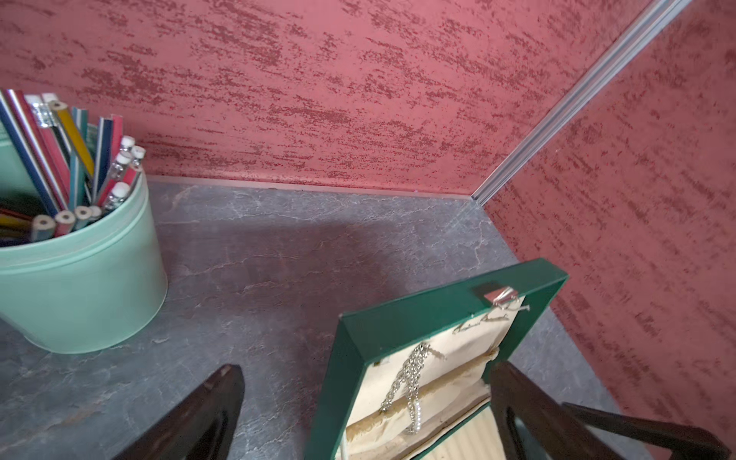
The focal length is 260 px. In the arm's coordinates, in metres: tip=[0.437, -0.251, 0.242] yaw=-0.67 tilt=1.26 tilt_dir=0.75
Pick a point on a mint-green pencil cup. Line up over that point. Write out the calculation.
Mint-green pencil cup: pixel (82, 283)
Spot straight below the gripper: (263, 444)
Error right in the image ≈ -0.150 m
Error up in the image ≈ 0.064 m
Image right, in the arm's axes = (cos(yaw), sin(yaw)) = (cos(-0.67), sin(-0.67)) = (0.784, -0.621)
Image up, in the arm's axes = (-sin(yaw), cos(yaw)) = (0.621, 0.784)
Move = error right × image right + error up × image up = -0.150 × (0.784, -0.621) + 0.064 × (0.621, 0.784) = (-0.078, 0.143) m
New position = tip + move = (0.437, -0.251) + (-0.078, 0.143) = (0.359, -0.108) m
Length of the move = √((-0.078)² + 0.143²) = 0.163 m
Lined up already (within 0.02 m)? 0.163 ≥ 0.02, so no
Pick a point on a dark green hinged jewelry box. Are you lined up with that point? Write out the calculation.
Dark green hinged jewelry box: pixel (420, 353)
Spot straight below the gripper: (263, 444)
Error right in the image ≈ 0.082 m
Error up in the image ≈ 0.042 m
Image right, in the arm's axes = (cos(yaw), sin(yaw)) = (cos(-0.67), sin(-0.67)) = (0.784, -0.621)
Image up, in the arm's axes = (-sin(yaw), cos(yaw)) = (0.621, 0.784)
Move = error right × image right + error up × image up = 0.082 × (0.784, -0.621) + 0.042 × (0.621, 0.784) = (0.090, -0.018) m
New position = tip + move = (0.437, -0.251) + (0.090, -0.018) = (0.527, -0.269) m
Length of the move = √(0.090² + (-0.018)²) = 0.092 m
Lined up (within 0.02 m)? 0.092 ≥ 0.02, so no
